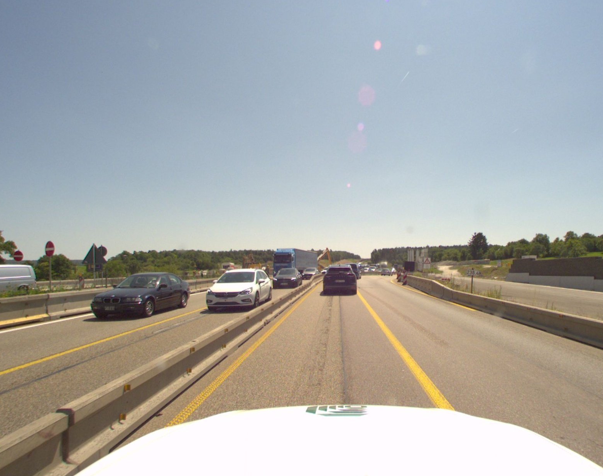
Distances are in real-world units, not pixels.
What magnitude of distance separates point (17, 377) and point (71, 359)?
3.54 feet

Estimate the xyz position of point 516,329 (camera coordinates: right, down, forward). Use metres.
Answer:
(5.20, 2.17, 8.49)

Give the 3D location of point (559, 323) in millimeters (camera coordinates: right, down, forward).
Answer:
(5895, 1906, 7922)

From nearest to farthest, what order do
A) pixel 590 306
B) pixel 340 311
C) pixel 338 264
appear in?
pixel 340 311 → pixel 338 264 → pixel 590 306

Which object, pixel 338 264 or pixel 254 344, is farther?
pixel 338 264

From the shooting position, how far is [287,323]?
9.96 m

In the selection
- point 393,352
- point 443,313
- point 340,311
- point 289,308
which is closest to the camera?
point 393,352

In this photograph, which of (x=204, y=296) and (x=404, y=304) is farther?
(x=204, y=296)

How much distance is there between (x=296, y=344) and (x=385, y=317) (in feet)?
14.0

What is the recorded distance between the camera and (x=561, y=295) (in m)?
38.5

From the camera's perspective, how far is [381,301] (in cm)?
1527

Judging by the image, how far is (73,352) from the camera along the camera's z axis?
7278 mm

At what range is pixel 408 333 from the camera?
26.5 ft

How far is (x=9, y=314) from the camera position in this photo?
35.4 ft

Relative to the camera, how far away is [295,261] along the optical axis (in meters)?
50.1

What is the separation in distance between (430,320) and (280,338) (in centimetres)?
449

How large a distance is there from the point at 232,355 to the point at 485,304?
945 centimetres

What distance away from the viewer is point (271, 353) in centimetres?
660

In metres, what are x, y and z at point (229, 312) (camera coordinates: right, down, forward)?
(-2.38, 2.53, 12.89)

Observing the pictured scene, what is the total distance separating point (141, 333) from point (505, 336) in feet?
27.4

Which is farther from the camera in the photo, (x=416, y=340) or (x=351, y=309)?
(x=351, y=309)

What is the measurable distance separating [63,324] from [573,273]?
2777 inches

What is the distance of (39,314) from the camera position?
11.8 metres
